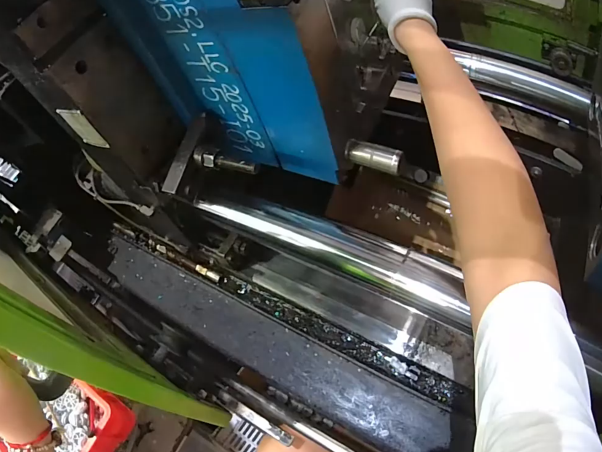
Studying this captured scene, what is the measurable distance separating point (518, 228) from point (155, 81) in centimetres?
40.4

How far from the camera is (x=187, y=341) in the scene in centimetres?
47.8

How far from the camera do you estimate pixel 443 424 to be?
1.431 feet

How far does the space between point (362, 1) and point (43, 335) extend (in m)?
0.46

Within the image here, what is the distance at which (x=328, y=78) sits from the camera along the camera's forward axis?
14.30 inches

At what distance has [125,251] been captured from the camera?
71.2cm

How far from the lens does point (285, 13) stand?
0.28 metres

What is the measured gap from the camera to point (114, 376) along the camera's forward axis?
0.27m

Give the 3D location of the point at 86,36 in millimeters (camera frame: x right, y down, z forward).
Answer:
(-208, -208, 316)

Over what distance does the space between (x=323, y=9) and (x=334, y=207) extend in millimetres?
611

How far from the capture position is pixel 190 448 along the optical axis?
0.98 meters

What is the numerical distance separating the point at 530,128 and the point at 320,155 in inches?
19.26

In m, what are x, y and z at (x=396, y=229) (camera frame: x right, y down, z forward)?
(0.225, 0.006, 0.873)

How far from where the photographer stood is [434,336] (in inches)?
19.14

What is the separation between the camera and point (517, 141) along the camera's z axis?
0.66m

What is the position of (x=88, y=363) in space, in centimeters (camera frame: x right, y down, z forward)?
(-15.7, 10.5, 24.1)
